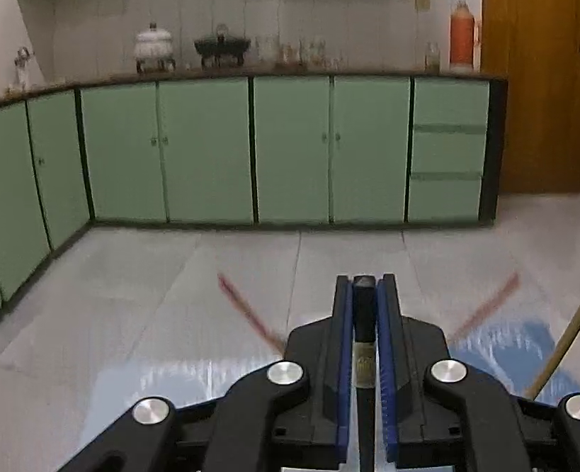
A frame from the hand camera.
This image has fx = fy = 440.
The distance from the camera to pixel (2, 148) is 1.4 m.
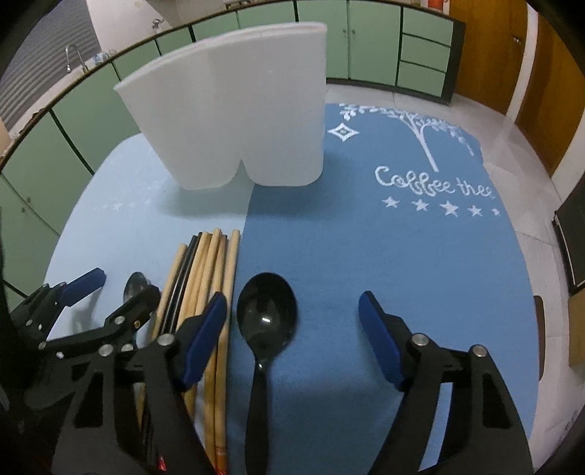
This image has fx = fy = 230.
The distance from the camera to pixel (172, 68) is 0.1 m.
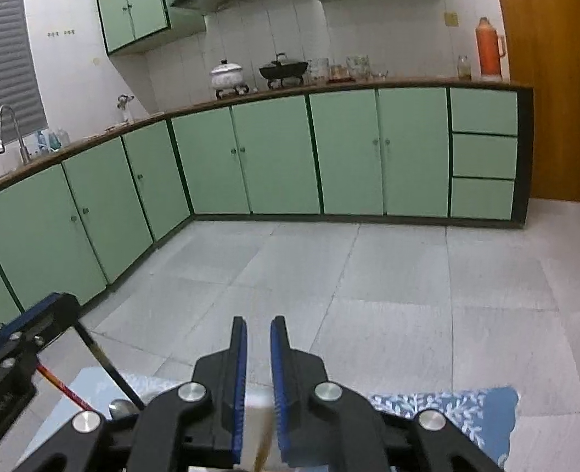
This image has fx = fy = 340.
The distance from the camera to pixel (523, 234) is 1.5 m.
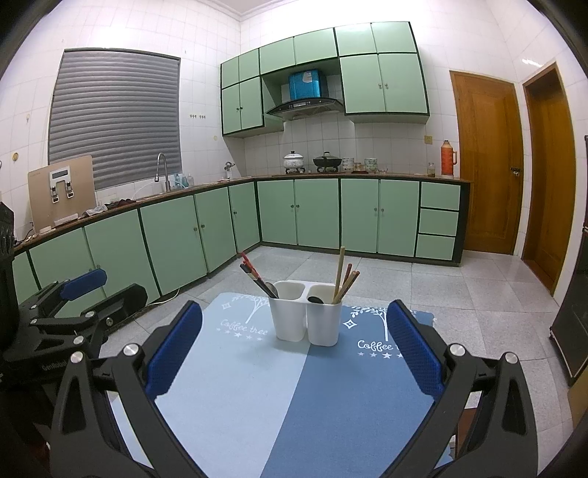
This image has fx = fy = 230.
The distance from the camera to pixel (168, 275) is 1.5 m.
